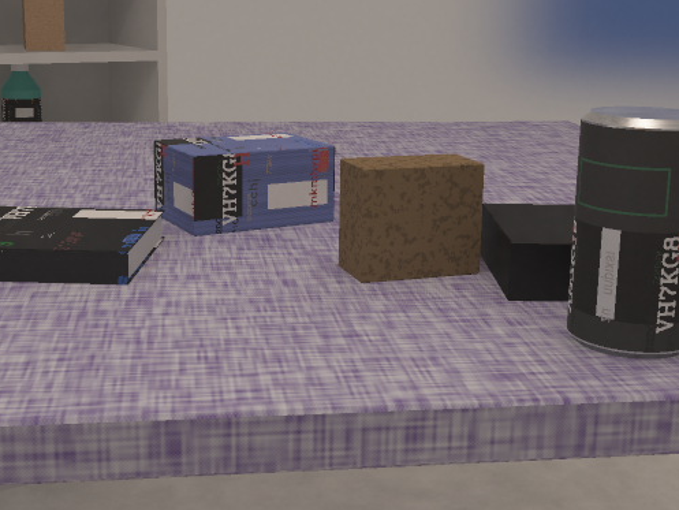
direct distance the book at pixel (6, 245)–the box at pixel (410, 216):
10.0 in
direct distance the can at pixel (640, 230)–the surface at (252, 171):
13.6 in
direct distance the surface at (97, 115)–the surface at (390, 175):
54.4 in
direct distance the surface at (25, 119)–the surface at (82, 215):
44.1 in
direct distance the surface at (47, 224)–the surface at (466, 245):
11.1 in
